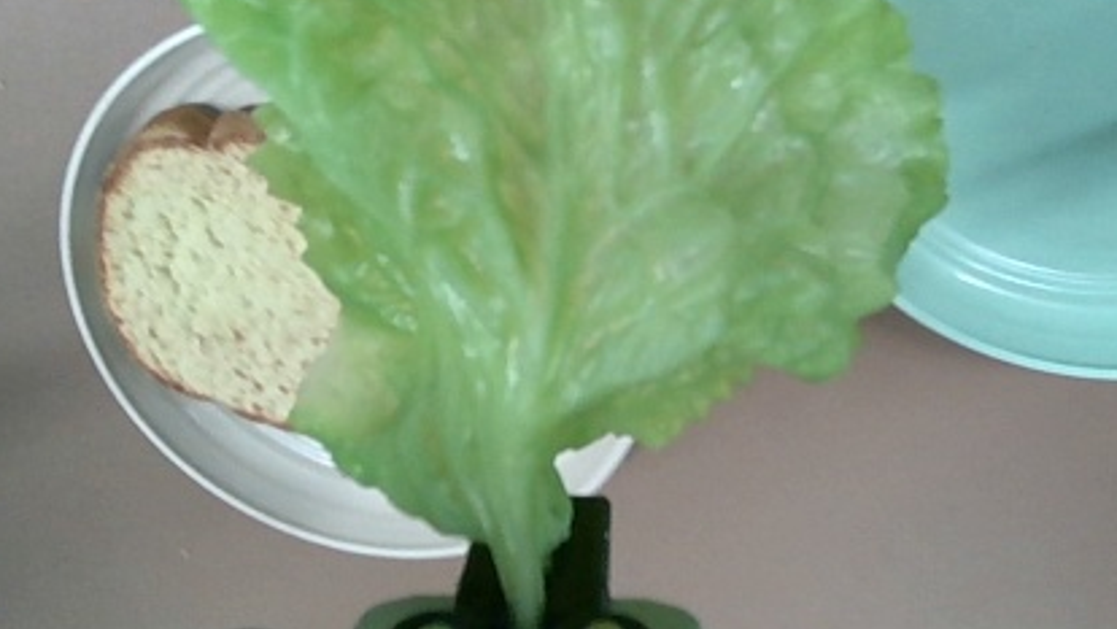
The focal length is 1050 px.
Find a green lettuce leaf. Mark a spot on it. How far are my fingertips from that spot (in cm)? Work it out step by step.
Where the fingertips would meet: pixel (550, 560), depth ≈ 16.4 cm
Green lettuce leaf: pixel (603, 122), depth ≈ 13.3 cm
Forward = object depth - fingertip depth = 13.3 - 16.4 = -3.1 cm
Right of the fingertips ≈ 0.9 cm
Down from the fingertips ≈ -6.7 cm
Distance = sqrt(forward^2 + right^2 + down^2) = sqrt((-3.1)^2 + 0.9^2 + (-6.7)^2) = 7.4 cm
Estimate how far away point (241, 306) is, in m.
0.334
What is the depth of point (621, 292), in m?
0.131
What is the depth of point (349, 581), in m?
0.412
